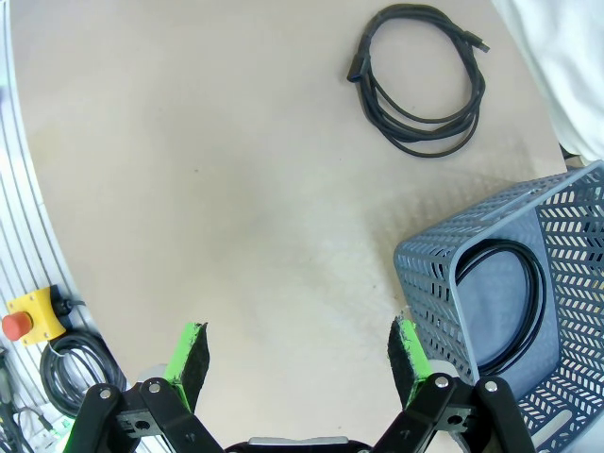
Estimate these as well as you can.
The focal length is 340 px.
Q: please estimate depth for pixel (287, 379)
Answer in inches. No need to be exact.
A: 13 inches.
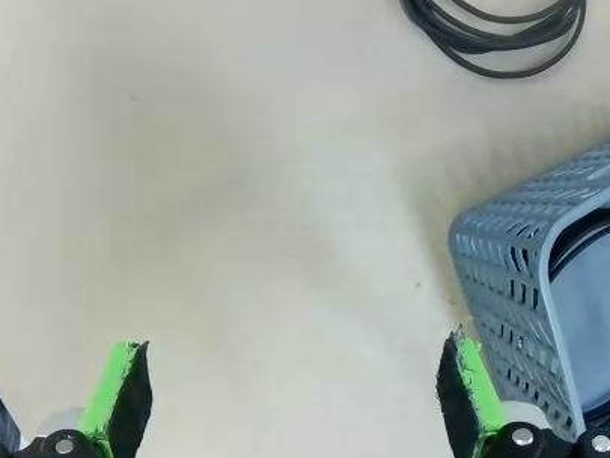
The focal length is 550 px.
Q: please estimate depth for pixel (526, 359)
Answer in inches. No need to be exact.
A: 10 inches.
